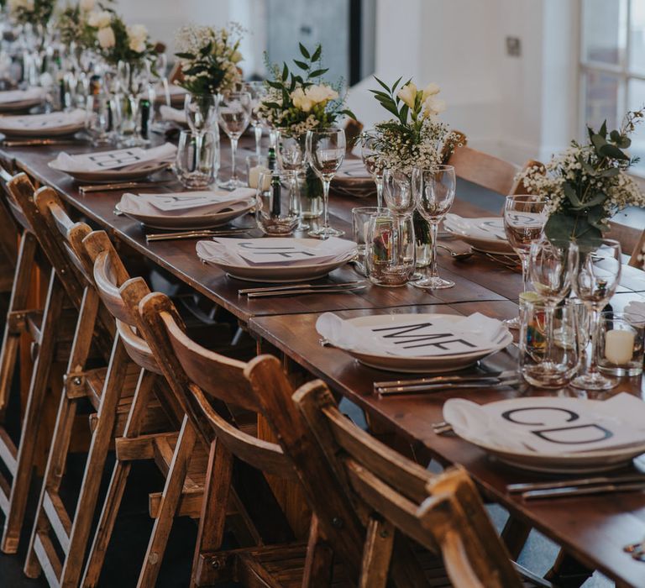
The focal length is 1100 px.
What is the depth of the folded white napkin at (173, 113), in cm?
454.3
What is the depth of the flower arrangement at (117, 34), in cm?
439.1
